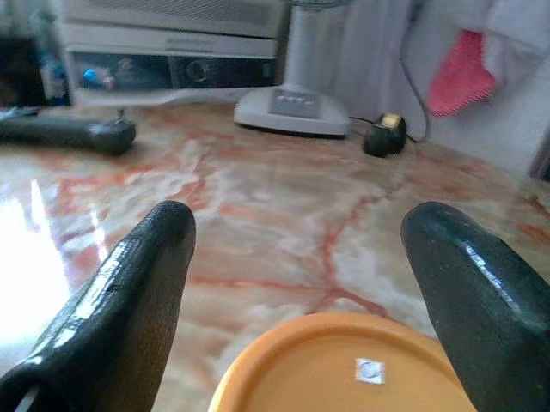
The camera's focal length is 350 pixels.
Q1. What's the camera's distance to pixel <205, 22>?
A1. 0.851 m

Q2. the depth at pixel <308, 374>?
A2. 0.153 m

Q3. How far off is pixel <298, 357> from whoever took this picture?
A3. 0.158 m

